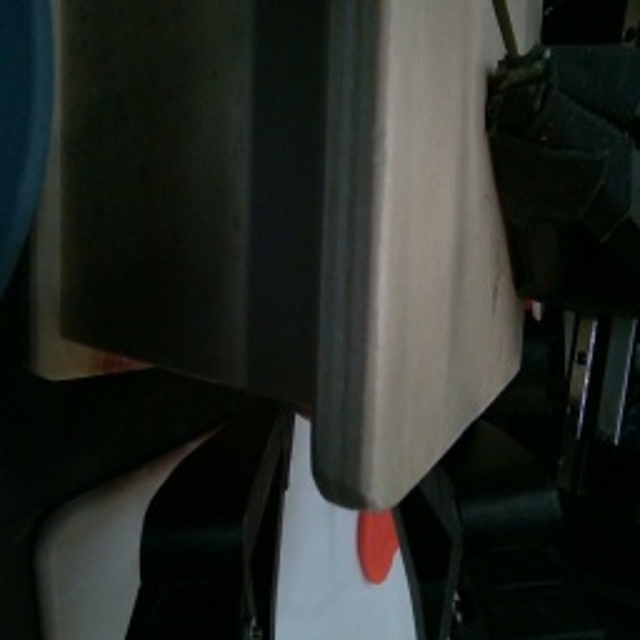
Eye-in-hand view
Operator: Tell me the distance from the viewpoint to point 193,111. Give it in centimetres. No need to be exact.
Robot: Maybe 7 centimeters.
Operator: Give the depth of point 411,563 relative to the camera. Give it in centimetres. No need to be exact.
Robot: About 11 centimeters from the camera.
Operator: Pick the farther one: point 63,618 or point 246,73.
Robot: Point 63,618 is deeper.
